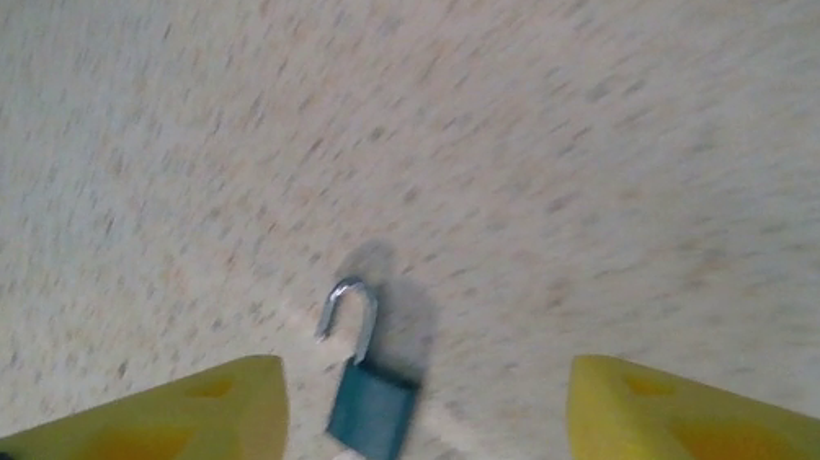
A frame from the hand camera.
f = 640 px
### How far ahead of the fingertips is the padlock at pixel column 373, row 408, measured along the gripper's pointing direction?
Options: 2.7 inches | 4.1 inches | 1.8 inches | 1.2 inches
2.7 inches

